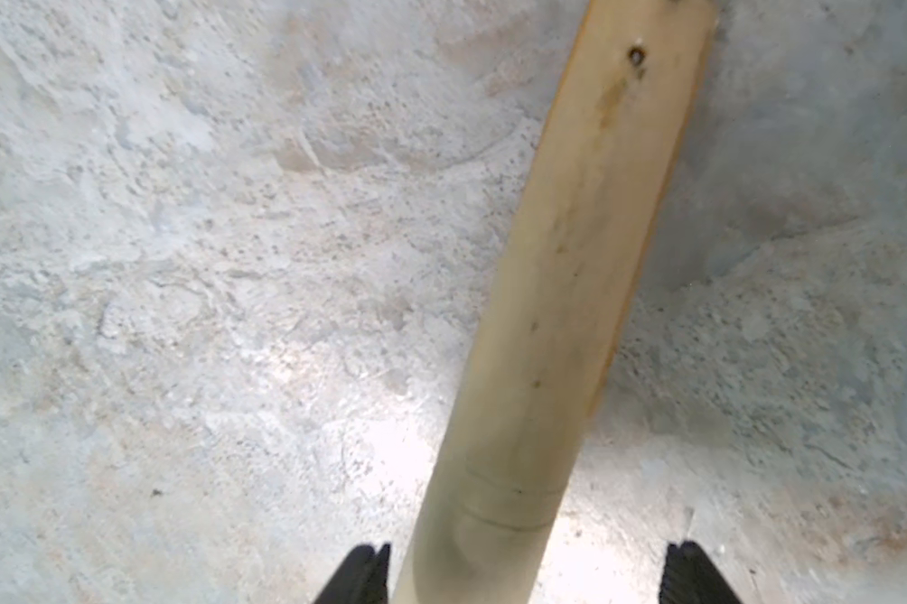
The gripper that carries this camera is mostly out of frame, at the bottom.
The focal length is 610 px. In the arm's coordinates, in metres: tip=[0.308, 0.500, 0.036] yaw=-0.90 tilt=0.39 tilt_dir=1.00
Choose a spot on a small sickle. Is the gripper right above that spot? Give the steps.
Small sickle: at (567, 275)
Going straight down, the gripper lands at: (519, 560)
Gap right in the image ≈ 0.007 m
Gap up in the image ≈ 0.044 m
Image right, in the arm's axes = (cos(yaw), sin(yaw)) = (cos(-0.90), sin(-0.90)) = (0.622, -0.783)
Image up, in the arm's axes = (-sin(yaw), cos(yaw)) = (0.783, 0.622)
Move = gap right × image right + gap up × image up = 0.007 × (0.622, -0.783) + 0.044 × (0.783, 0.622) = (0.039, 0.022) m
New position = tip + move = (0.308, 0.500) + (0.039, 0.022) = (0.347, 0.522) m
Length of the move = √(0.039² + 0.022²) = 0.045 m
Lined up (within 0.02 m)? 0.045 ≥ 0.02, so no
